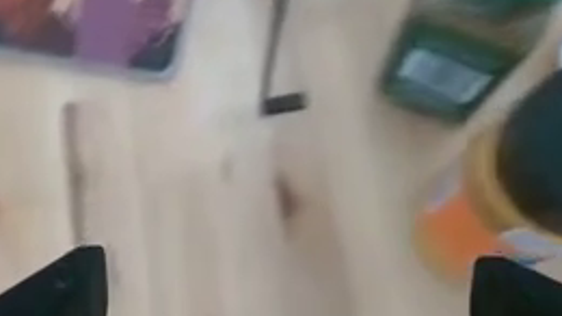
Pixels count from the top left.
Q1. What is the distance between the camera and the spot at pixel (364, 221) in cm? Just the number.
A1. 29

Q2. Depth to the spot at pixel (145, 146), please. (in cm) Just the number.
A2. 45

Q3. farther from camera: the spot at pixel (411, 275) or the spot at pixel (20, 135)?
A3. spot at pixel (20, 135)

